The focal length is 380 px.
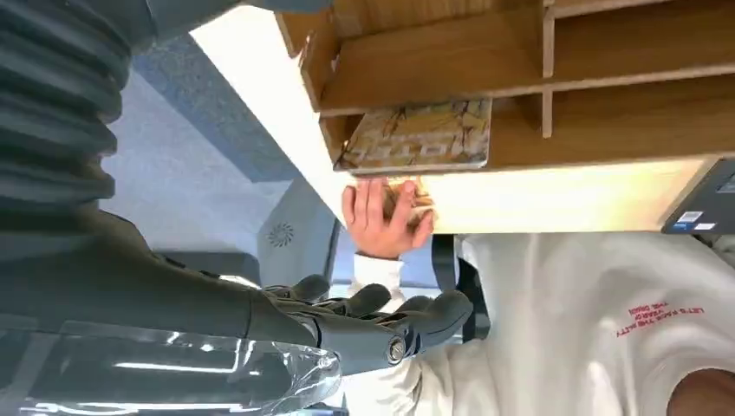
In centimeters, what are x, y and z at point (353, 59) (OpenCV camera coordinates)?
(-0.8, -7.8, 19.2)

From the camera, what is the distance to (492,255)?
746 millimetres

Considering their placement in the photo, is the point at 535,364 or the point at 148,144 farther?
the point at 148,144

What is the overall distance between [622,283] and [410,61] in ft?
2.046

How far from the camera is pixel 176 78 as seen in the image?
1.330 metres

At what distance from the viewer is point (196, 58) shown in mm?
1242

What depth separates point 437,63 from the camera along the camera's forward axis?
172mm

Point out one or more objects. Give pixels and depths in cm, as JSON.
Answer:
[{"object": "card", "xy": [419, 138], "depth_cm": 14.3}]

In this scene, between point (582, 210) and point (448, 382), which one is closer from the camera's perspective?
point (582, 210)

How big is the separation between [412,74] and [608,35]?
8.1 cm

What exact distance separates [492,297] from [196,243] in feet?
8.297

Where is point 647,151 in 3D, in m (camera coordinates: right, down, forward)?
(0.114, -0.024, 0.152)

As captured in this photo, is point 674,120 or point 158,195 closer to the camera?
point 674,120

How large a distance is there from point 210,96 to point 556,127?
1.446m

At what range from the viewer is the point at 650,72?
13.6cm

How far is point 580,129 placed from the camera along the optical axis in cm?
16.5

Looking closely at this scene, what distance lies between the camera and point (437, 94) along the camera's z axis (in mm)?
161

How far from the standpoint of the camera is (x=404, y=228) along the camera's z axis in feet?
1.679
